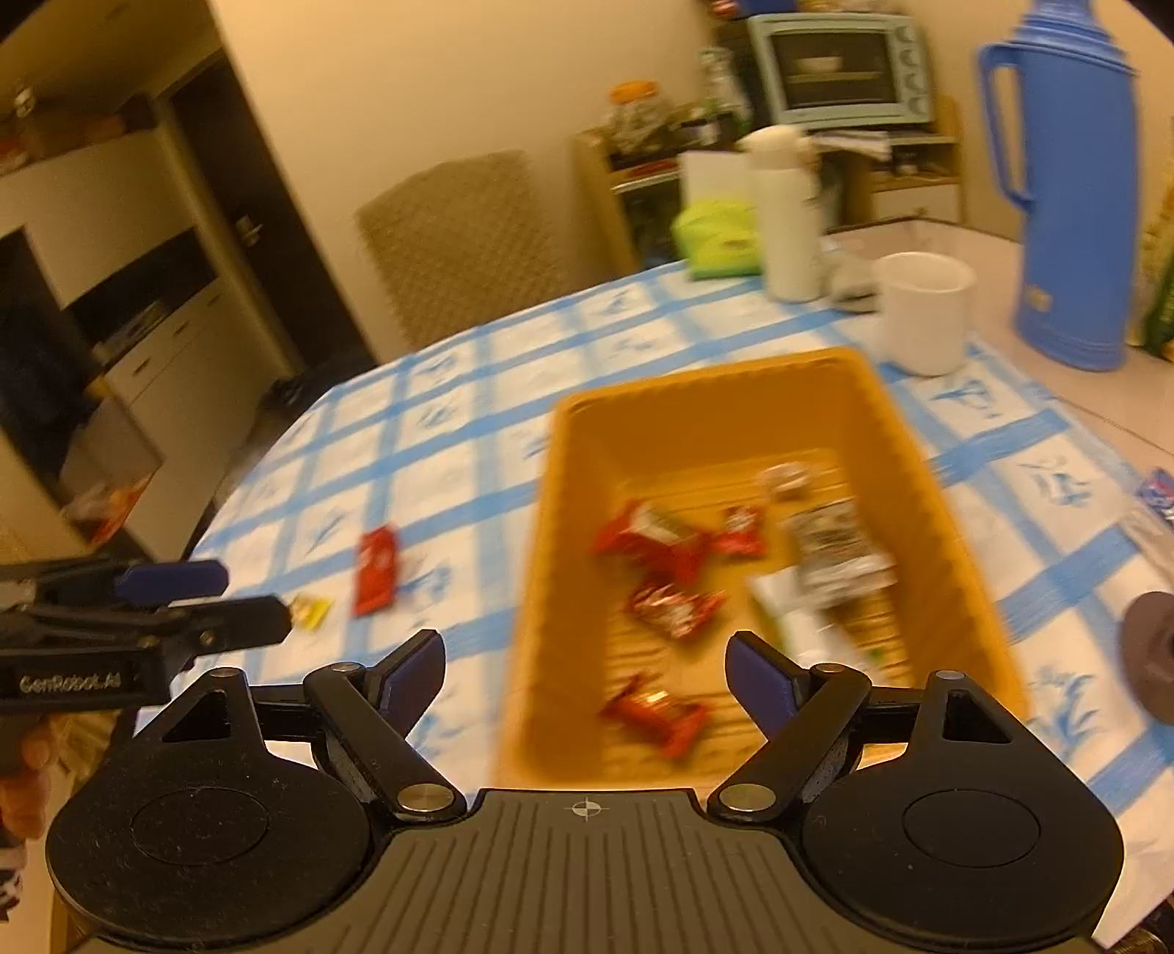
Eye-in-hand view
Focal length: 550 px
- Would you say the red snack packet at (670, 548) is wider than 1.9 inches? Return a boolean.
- false
